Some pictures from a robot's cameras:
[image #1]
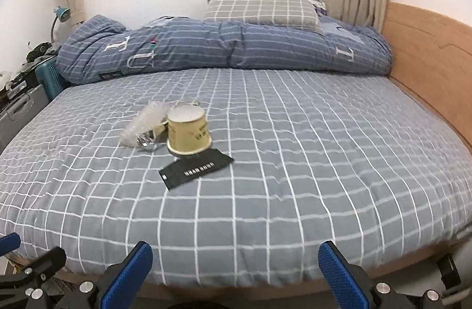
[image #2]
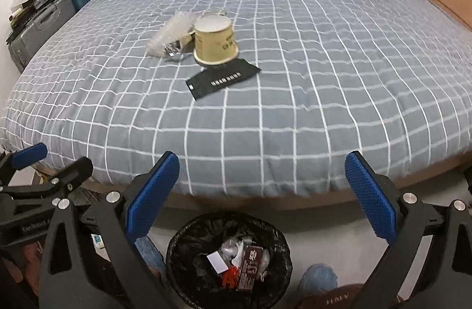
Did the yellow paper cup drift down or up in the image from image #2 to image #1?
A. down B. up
A

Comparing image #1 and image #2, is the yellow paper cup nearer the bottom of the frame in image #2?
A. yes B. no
B

